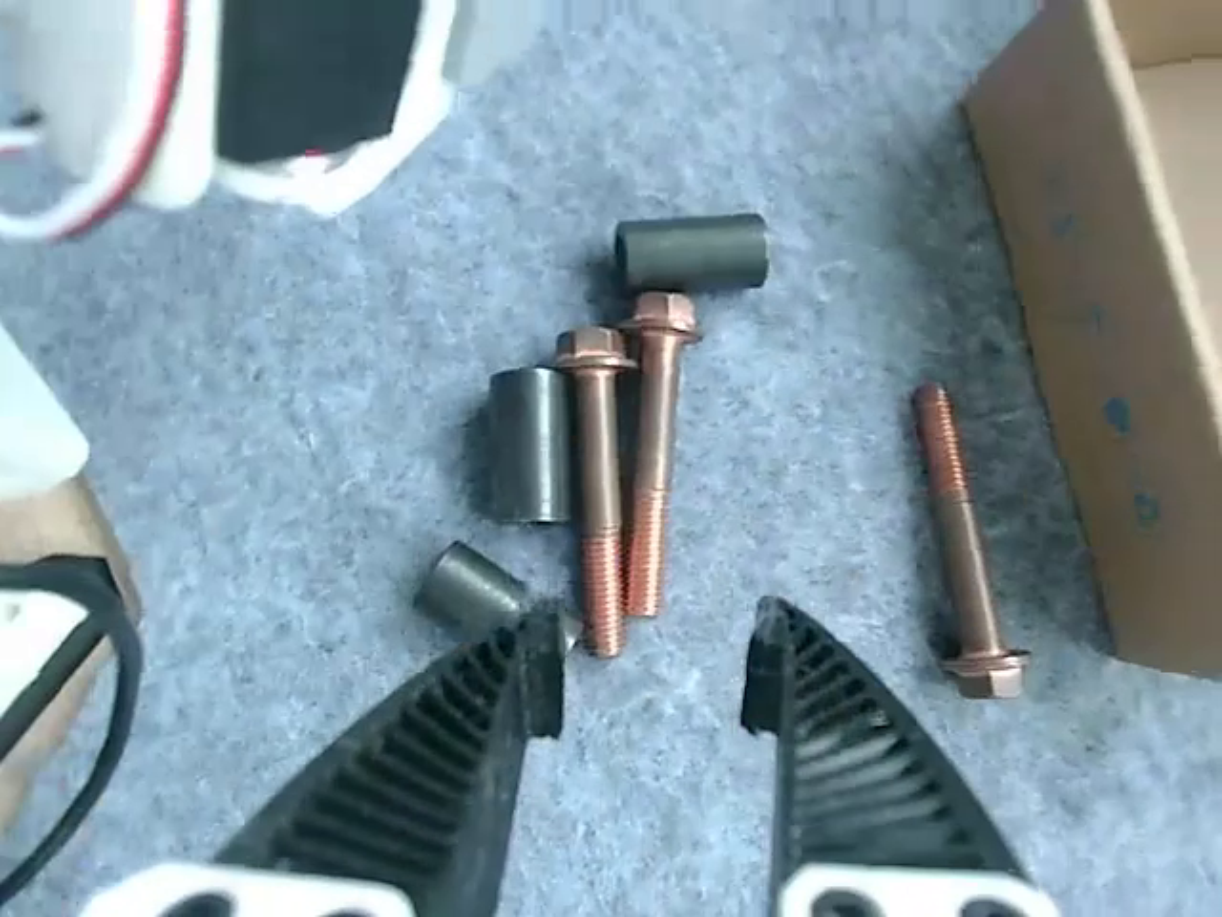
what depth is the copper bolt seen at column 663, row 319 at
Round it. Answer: About 8 in.
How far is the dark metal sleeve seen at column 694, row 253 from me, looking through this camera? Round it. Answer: It's roughly 8 in from the lens.
